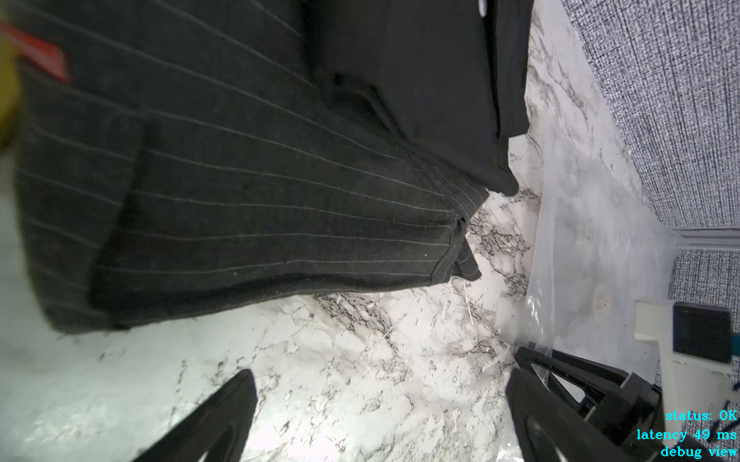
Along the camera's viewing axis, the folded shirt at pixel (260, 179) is 0.10 meters out.
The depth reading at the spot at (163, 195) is 0.07 meters.
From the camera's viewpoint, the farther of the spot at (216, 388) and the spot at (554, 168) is the spot at (554, 168).
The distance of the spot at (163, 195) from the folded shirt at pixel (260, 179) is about 0.03 meters.
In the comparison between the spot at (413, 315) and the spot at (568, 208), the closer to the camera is the spot at (413, 315).
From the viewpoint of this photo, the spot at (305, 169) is 0.11 meters away.
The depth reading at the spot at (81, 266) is 0.07 meters.
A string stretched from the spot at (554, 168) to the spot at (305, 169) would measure 0.31 meters.
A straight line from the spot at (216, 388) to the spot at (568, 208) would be 0.39 meters long.
